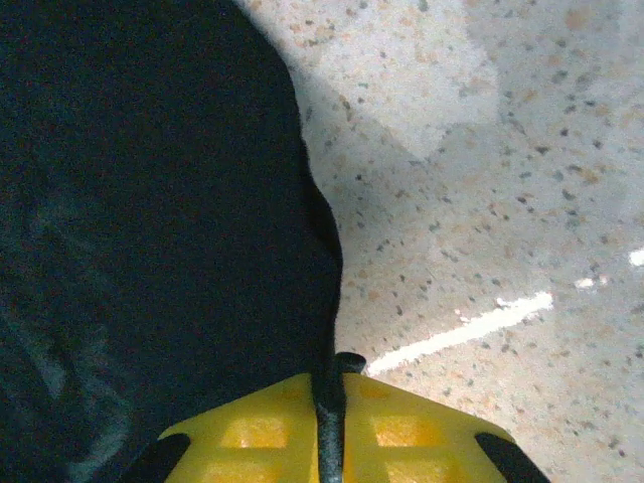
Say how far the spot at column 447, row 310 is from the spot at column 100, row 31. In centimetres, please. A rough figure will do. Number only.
14
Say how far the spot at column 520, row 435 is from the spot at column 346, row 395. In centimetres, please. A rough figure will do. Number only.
10
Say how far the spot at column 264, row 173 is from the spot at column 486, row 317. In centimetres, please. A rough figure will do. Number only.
8
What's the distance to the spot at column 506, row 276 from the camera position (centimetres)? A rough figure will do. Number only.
11
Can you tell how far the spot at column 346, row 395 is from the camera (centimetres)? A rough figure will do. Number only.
8
